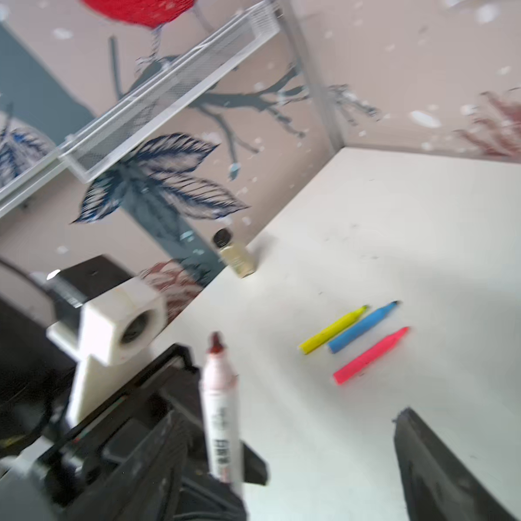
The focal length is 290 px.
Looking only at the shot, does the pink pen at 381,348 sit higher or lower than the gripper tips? higher
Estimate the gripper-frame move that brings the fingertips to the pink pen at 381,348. right by 0.124 m, down by 0.193 m and forward by 0.236 m
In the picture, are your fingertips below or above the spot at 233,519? above
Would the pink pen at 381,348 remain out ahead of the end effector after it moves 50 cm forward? no
